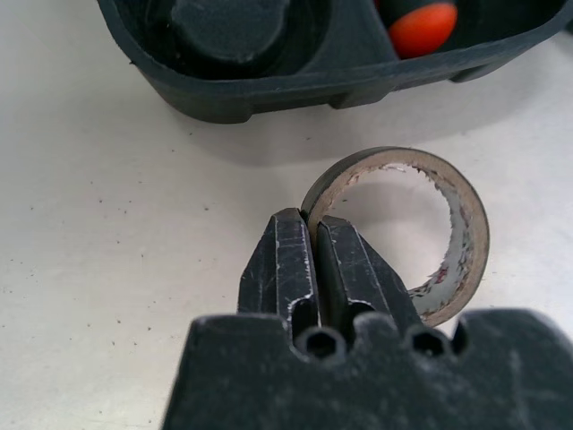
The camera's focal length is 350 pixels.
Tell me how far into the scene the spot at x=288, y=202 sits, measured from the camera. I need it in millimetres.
about 116 millimetres
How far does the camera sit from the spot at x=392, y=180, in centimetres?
about 11.7 centimetres
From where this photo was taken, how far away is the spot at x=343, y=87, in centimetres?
about 9.7 centimetres
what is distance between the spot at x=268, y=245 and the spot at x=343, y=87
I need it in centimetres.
about 4.8 centimetres
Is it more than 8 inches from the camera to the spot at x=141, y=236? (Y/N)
N
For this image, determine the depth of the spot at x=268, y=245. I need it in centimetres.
about 9.4 centimetres
